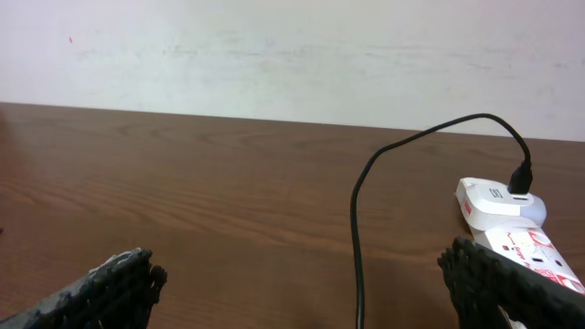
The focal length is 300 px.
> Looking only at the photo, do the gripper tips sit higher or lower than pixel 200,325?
higher
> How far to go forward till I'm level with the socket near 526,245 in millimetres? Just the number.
155
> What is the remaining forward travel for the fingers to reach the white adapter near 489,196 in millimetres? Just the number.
188
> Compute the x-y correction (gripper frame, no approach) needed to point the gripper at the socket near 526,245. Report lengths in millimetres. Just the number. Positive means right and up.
(+227, -119)
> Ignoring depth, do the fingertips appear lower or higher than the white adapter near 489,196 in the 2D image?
lower
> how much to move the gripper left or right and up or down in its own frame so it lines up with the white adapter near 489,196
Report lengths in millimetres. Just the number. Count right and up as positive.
(+202, -85)
